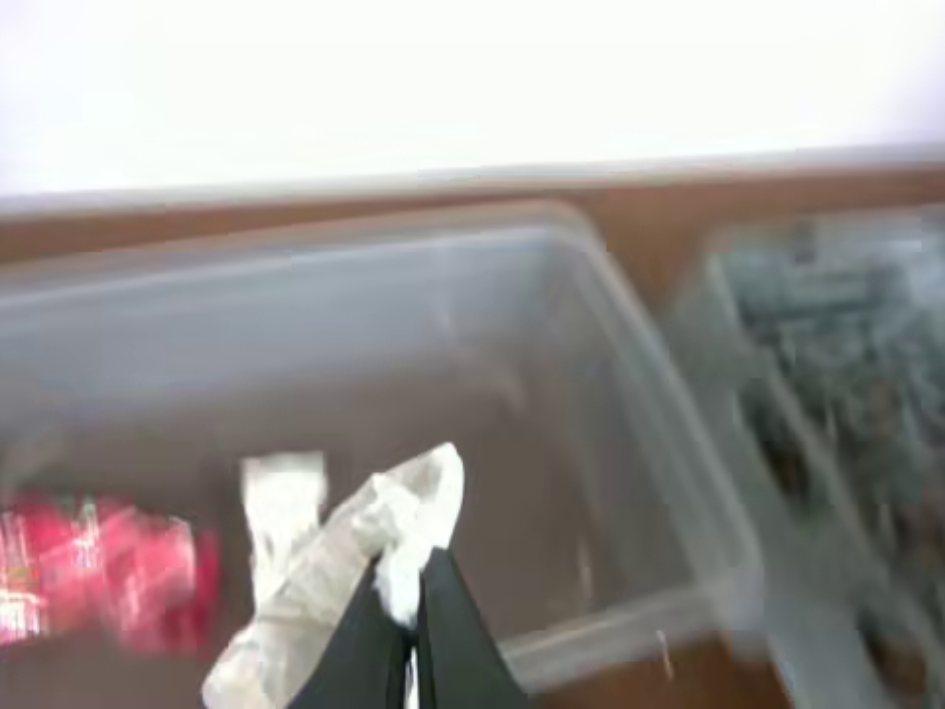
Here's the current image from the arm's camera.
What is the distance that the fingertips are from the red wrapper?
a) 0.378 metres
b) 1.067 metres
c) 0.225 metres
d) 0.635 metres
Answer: c
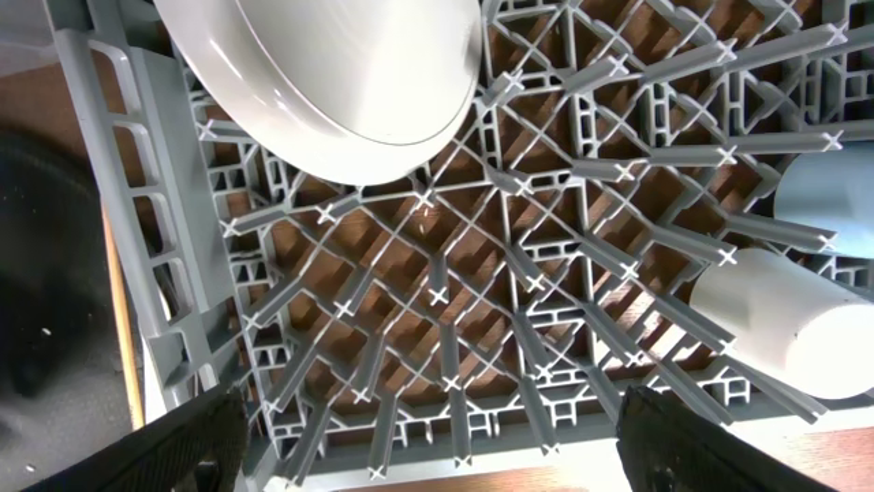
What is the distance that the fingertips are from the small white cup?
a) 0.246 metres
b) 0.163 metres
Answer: a
